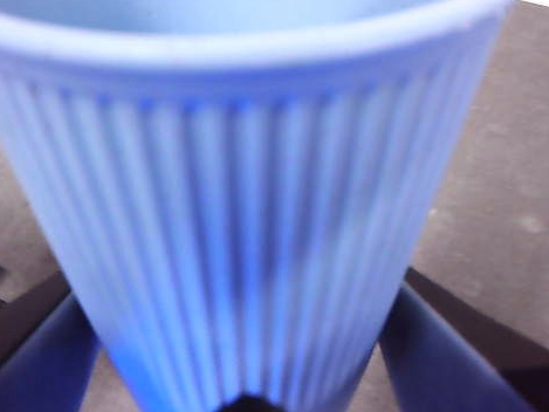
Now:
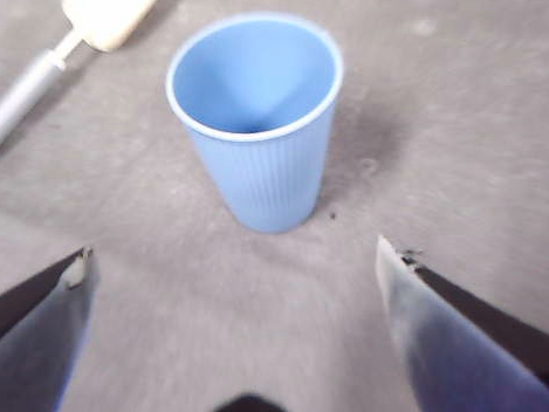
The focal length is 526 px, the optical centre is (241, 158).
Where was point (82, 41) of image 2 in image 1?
hidden
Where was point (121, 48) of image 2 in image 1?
hidden
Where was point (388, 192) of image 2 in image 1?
hidden
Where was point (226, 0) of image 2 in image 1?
hidden
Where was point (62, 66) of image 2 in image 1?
hidden
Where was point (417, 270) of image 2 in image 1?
on the gripper
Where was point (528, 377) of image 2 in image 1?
on the gripper
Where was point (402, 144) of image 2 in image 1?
hidden
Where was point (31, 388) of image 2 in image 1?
on the gripper
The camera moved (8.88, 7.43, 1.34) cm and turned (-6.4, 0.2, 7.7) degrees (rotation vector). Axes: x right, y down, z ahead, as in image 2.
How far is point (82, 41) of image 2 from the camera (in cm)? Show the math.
In image 1: hidden, so can't triangulate
Depth ~ 44.0 cm
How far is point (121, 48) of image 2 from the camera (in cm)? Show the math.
In image 1: hidden, so can't triangulate
Depth ~ 43.1 cm
